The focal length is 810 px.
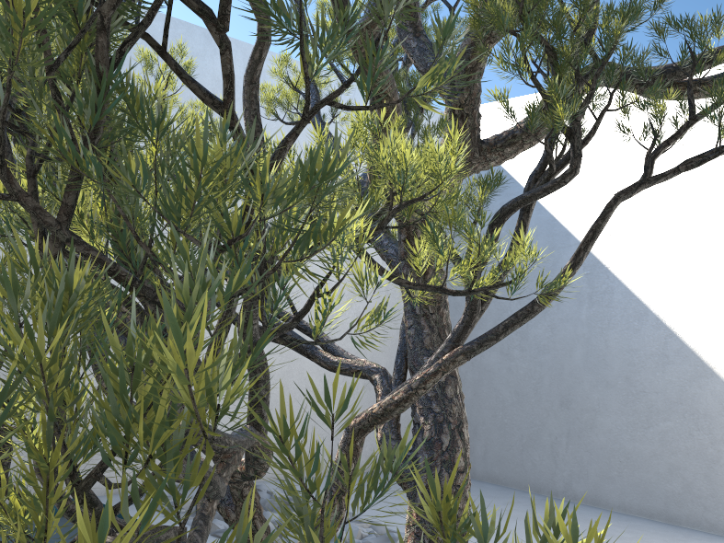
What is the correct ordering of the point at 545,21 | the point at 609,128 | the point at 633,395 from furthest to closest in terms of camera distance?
1. the point at 609,128
2. the point at 633,395
3. the point at 545,21

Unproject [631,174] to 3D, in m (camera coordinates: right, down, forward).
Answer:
(1.69, -0.60, 5.21)

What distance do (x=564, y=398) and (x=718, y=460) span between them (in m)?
1.06

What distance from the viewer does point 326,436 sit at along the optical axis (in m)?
5.57

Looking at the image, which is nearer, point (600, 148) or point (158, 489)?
point (158, 489)

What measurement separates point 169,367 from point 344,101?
5.60 m

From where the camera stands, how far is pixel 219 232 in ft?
1.50

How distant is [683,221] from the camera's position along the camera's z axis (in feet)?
16.2

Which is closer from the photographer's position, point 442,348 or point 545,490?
point 442,348

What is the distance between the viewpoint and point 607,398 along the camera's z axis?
16.9 feet

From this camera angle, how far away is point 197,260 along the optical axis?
0.35 meters

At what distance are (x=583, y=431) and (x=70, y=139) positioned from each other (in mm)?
5170

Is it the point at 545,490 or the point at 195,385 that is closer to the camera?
the point at 195,385

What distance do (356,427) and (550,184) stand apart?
24.3 inches

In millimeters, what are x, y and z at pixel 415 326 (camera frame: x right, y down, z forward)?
(135, 140, 2065)

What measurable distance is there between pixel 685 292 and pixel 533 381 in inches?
47.3

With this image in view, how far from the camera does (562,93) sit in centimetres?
133

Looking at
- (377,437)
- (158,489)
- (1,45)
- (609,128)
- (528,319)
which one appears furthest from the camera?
(609,128)

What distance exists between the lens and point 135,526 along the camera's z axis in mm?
214

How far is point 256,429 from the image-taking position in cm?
125

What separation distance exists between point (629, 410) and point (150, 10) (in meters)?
4.99

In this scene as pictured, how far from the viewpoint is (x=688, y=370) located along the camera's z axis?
188 inches

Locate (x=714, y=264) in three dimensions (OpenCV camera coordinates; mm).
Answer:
(2033, -36, 4751)
